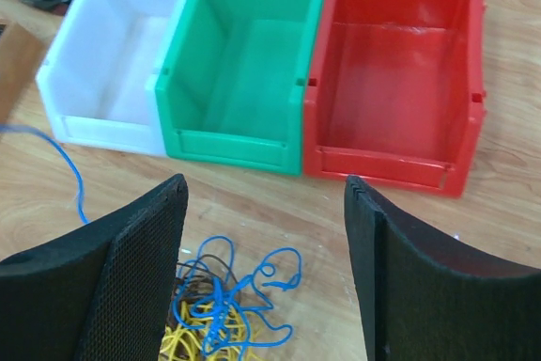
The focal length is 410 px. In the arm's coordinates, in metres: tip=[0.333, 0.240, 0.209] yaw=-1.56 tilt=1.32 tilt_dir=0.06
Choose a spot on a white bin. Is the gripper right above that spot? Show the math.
White bin: at (115, 69)
Spot straight below the gripper: (322, 261)
Offset right in the picture ~ -0.214 m
Offset up in the picture ~ 0.204 m
Picture right, in the arm's axes = (cos(yaw), sin(yaw)) = (cos(-1.56), sin(-1.56)) = (0.011, -1.000)
Picture up, in the arm's axes = (-sin(yaw), cos(yaw)) = (1.000, 0.011)
Move = offset right * picture right + offset up * picture up = -0.214 * (0.011, -1.000) + 0.204 * (1.000, 0.011) = (0.202, 0.216) m
New position = tip + move = (0.333, 0.240) + (0.202, 0.216) = (0.535, 0.456) m
Distance to move = sqrt(0.202**2 + 0.216**2) = 0.296 m
Lined up (within 0.02 m)? 0.296 >= 0.02, so no
